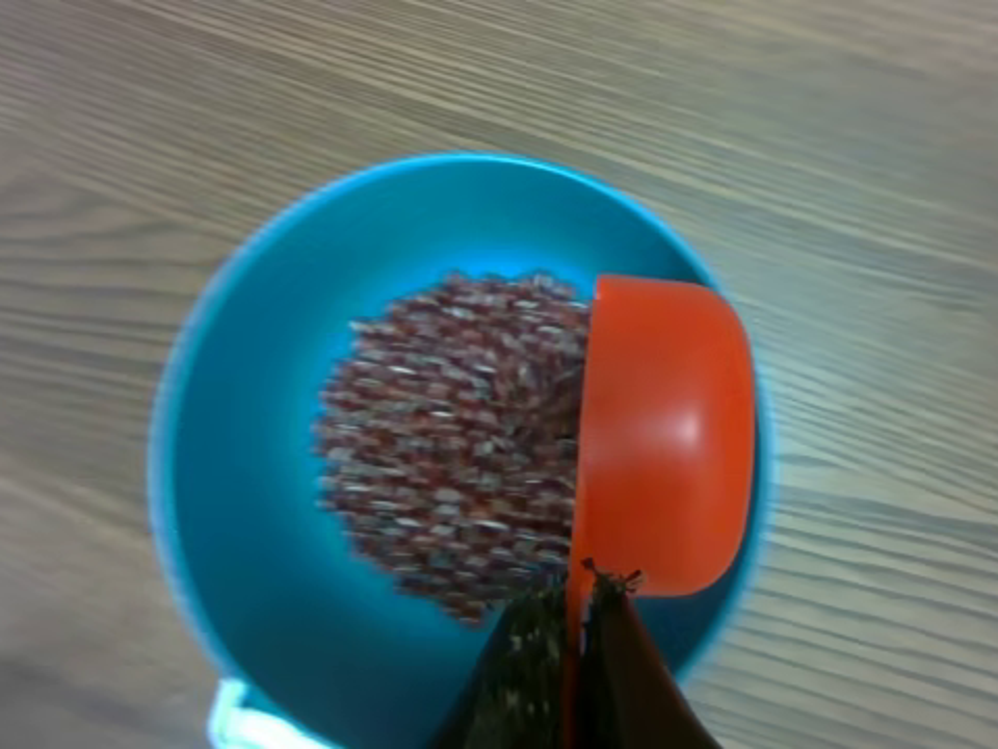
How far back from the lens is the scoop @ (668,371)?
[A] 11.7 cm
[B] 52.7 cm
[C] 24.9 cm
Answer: A
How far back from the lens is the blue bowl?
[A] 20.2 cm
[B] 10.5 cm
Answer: A
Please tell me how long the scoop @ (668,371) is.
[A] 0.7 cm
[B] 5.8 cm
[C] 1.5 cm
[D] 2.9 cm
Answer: B
